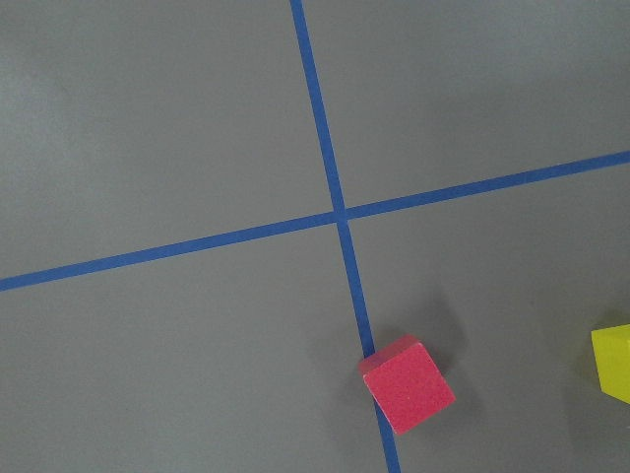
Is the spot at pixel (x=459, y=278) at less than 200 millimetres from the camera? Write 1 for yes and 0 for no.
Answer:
0
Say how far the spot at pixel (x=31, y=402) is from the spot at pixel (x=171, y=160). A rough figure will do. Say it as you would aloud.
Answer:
two hundred thirty-eight millimetres
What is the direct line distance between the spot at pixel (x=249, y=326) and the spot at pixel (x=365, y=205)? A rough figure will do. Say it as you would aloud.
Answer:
one hundred forty-three millimetres
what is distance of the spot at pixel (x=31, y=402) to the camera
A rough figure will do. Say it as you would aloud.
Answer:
three hundred eighty-five millimetres
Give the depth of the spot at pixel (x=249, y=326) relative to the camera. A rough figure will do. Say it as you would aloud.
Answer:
three hundred eighty-eight millimetres
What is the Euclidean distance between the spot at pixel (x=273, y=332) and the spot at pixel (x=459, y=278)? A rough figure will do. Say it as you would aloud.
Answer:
one hundred sixty-five millimetres
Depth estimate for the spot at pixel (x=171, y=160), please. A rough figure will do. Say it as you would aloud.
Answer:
three hundred ninety-six millimetres
